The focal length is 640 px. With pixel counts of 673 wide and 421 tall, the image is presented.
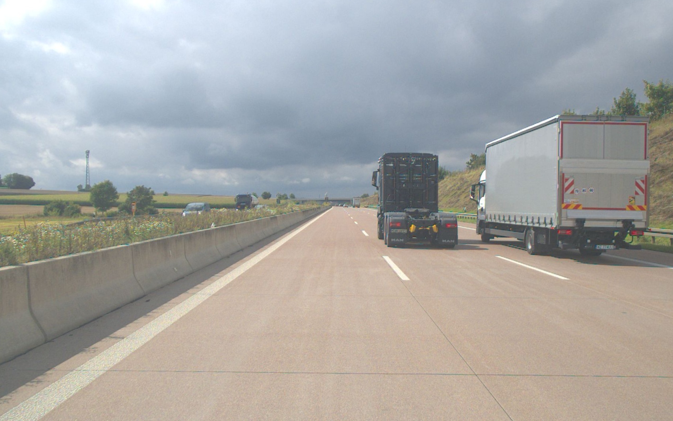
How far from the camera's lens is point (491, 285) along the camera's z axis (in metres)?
12.3

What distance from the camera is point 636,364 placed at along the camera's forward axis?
6.29m

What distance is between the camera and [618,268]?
16.2m

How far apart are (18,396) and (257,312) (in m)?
4.18

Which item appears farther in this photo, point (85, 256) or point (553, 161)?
point (553, 161)

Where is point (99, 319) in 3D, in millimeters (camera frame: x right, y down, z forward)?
(-3049, 1339, 8341)

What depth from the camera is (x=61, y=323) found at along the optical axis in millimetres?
7412

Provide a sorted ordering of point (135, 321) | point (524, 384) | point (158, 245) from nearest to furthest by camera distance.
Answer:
point (524, 384)
point (135, 321)
point (158, 245)

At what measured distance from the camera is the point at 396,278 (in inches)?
522

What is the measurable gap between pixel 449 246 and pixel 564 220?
17.4 ft

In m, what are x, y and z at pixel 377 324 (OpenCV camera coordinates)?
(0.53, 1.40, 8.27)

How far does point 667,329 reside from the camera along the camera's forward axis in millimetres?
8066

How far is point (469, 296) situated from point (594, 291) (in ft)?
8.65

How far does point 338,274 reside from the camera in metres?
14.0

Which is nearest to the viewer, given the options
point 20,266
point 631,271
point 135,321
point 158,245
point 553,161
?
point 20,266

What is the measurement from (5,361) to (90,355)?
2.49 feet

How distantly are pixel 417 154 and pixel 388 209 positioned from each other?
96.0 inches

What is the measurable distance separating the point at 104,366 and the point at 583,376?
444 centimetres

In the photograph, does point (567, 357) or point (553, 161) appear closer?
point (567, 357)

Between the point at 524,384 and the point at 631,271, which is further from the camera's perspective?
the point at 631,271

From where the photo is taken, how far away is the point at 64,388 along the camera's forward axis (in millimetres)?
5348

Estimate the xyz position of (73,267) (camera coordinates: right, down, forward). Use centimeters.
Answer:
(-329, 69, 811)

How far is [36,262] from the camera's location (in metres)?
7.50
